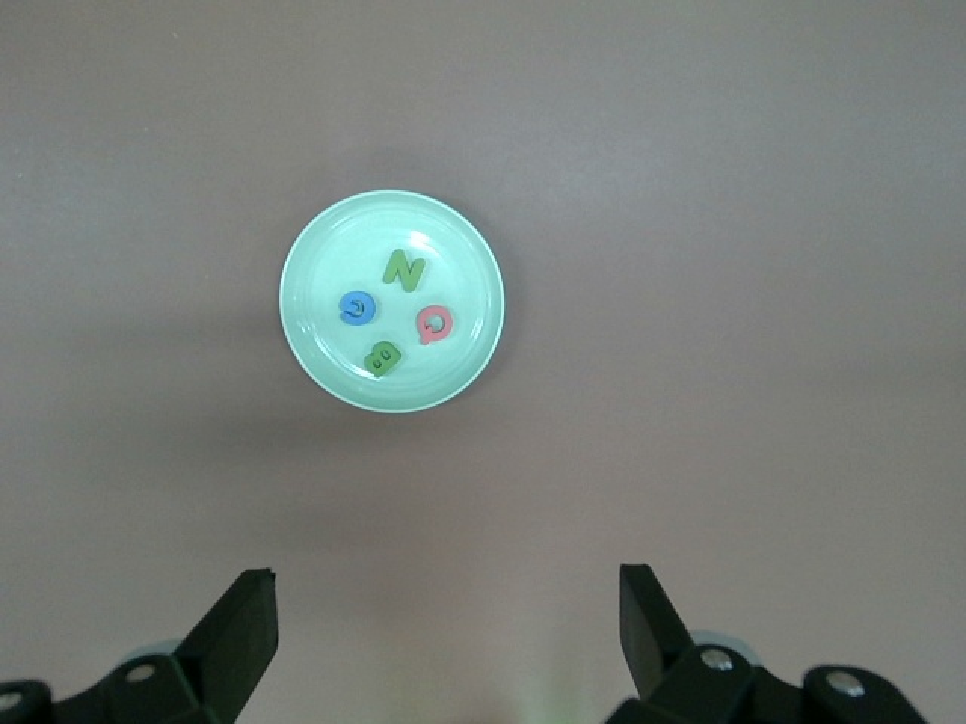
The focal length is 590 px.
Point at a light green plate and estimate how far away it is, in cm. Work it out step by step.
Pixel: (390, 297)
Edges: (312, 221), (471, 380)
Apparent size = √((471 − 312)² + (380 − 221)²) = 225 px
True size ≈ 19.6 cm
Depth = focal length × true size ÷ apparent size = 590 × 19.6 ÷ 225 = 51.4 cm
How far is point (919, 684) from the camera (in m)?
0.655
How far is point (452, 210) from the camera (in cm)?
49.9
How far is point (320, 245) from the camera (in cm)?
51.8
